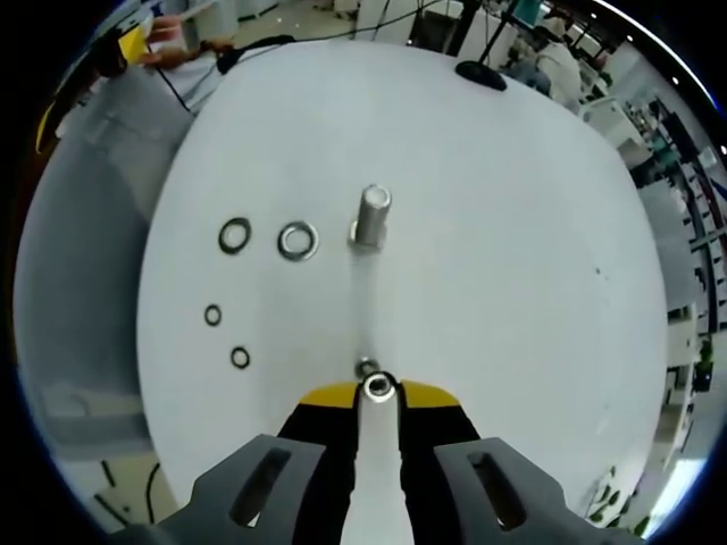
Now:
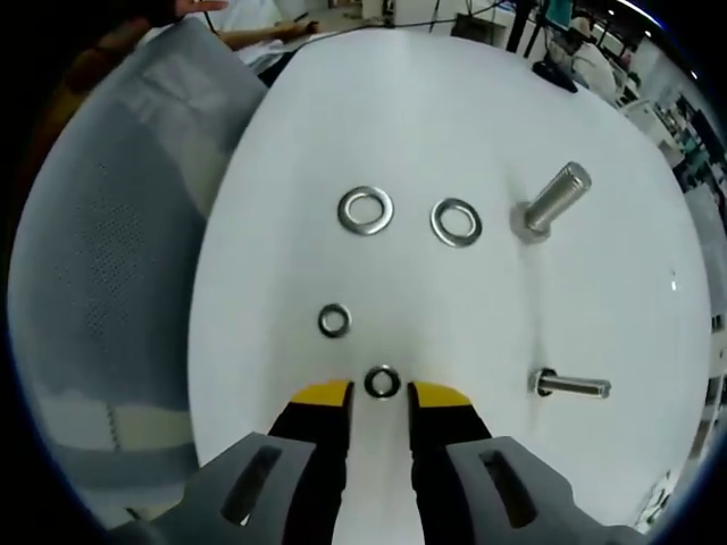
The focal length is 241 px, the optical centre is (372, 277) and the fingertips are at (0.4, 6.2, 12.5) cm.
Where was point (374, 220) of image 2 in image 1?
[240, 243]
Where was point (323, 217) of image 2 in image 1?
[210, 242]
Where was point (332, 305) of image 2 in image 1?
[213, 305]
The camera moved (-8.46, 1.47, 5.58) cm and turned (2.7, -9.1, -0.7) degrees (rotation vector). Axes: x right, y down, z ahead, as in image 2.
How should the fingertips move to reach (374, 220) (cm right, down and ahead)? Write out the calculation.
Match in image 1: (240, 243)
Lens distortion: too large to triangulate
Estimated depth ≈ 14.9 cm
Right of the camera = (x - centre x) · depth / focal length = (374 - 372) · 14.9 / 241 = 0.1 cm
Down from the camera = (y - centre y) · depth / focal length = (220 - 277) · 14.9 / 241 = -3.5 cm
From the fingertips = (right, down, depth) - fingertips = (0.1, -3.5, 14.9) - (0.4, 6.2, 12.5) = (-0.3, -9.7, 2.4) cm
If I closed now, would that point be between the fingertips? no
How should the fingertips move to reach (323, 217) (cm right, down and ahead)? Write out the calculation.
Match in image 1: (210, 242)
Lens distortion: too large to triangulate
Estimated depth ≈ 15.1 cm
Right of the camera ≈ -3.2 cm
Down from the camera ≈ -3.9 cm
From the fingertips = (right, down, depth) - fingertips = (-3.2, -3.9, 15.1) - (0.4, 6.2, 12.5) = (-3.6, -10.1, 2.6) cm
If I closed now, would that point be between the fingertips? no
